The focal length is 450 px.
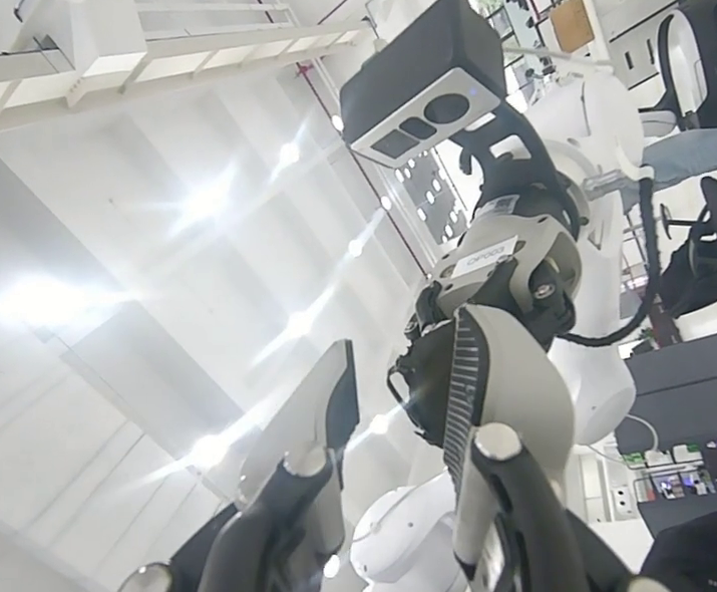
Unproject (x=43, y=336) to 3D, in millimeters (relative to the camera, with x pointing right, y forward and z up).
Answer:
(-3003, 4550, -436)

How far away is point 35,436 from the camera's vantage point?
14.233 feet

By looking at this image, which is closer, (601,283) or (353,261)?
(601,283)

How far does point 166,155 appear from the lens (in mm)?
5767

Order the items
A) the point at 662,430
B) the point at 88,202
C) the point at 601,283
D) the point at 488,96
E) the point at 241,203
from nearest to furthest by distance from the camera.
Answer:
1. the point at 488,96
2. the point at 601,283
3. the point at 662,430
4. the point at 88,202
5. the point at 241,203

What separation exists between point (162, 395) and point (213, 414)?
59.3cm

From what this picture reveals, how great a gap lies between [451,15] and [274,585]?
0.17m

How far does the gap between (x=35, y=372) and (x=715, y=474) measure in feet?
20.23

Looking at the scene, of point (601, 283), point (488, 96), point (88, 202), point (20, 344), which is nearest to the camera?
point (488, 96)

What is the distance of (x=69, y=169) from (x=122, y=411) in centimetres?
257.1

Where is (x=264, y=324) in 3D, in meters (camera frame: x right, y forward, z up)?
(-1.156, 5.749, -0.409)

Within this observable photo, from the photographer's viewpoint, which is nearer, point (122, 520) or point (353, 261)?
point (122, 520)

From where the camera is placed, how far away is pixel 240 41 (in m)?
6.23

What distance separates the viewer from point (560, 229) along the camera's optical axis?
20.1 centimetres

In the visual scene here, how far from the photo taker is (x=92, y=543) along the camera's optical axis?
4340mm

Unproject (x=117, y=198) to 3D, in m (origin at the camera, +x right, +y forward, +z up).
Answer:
(-2.594, 5.250, 1.014)

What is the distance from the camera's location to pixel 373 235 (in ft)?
24.52

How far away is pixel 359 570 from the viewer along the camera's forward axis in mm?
483

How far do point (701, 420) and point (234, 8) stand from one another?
23.823 ft

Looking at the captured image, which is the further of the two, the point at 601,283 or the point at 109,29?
the point at 109,29

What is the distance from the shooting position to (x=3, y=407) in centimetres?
426.9

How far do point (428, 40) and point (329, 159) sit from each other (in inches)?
297.71

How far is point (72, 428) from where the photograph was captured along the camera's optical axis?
4495 mm
